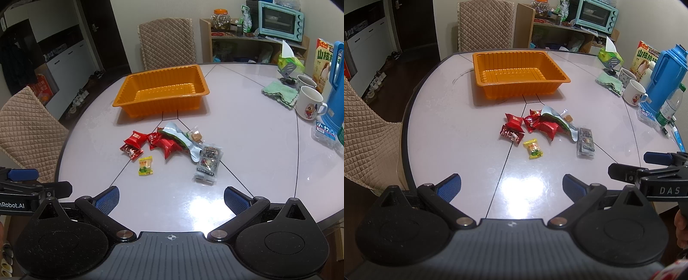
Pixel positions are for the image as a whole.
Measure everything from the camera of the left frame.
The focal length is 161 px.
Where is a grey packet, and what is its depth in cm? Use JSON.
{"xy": [207, 164], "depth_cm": 31.7}
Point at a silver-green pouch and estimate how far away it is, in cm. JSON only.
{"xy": [180, 138], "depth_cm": 35.4}
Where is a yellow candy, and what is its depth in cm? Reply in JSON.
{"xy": [145, 165], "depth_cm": 35.1}
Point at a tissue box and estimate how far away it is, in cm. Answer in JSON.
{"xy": [289, 61], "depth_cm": 48.6}
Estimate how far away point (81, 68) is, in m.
2.319
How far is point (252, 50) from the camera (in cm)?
121.1
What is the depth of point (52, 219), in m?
0.055
